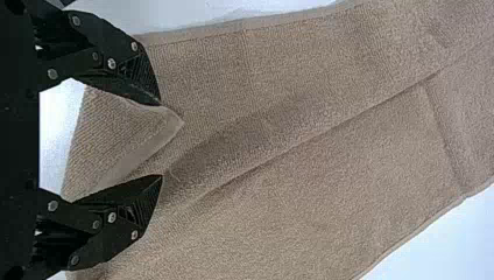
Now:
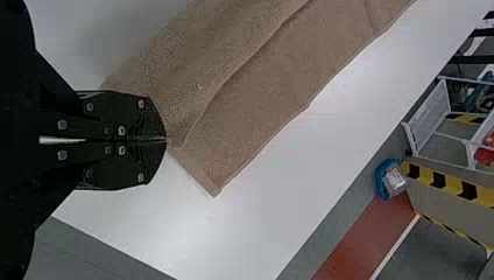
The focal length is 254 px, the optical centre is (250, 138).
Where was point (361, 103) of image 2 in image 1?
out of view
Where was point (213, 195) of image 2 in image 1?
out of view
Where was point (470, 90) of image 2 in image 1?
out of view
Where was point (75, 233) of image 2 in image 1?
out of view
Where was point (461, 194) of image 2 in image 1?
out of view
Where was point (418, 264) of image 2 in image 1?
out of view
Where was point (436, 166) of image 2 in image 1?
out of view
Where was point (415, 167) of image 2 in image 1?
out of view
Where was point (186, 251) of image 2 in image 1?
out of view
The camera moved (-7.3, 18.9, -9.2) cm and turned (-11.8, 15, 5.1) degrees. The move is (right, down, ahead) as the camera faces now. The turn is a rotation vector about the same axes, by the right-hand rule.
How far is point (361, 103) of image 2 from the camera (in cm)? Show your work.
Match in image 1: out of view, so can't triangulate
Depth by eye ≈ 47.7 cm
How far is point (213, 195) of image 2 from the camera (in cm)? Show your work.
Match in image 1: out of view, so can't triangulate
Depth by eye ≈ 36.6 cm
